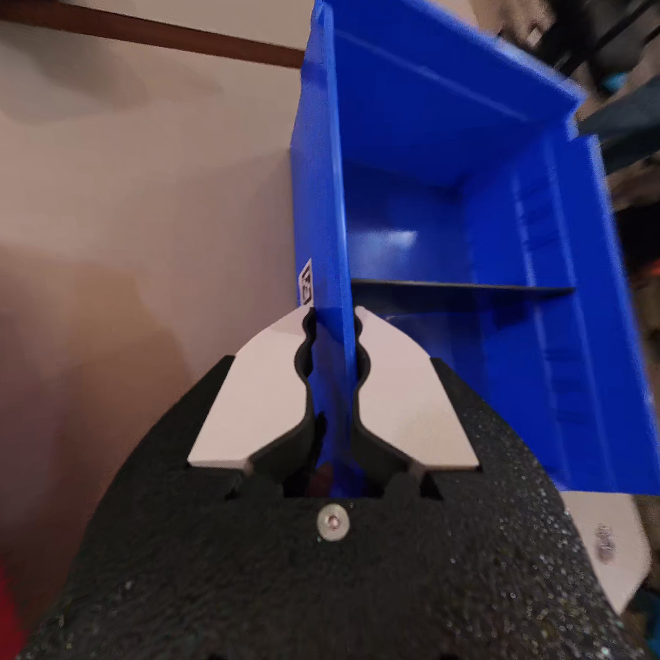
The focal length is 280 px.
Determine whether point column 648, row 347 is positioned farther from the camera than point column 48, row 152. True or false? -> True.
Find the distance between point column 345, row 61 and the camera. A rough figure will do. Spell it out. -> Seventeen centimetres.
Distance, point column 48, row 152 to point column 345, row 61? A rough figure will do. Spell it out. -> Eighteen centimetres.
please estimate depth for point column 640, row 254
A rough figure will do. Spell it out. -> One hundred twenty-seven centimetres.
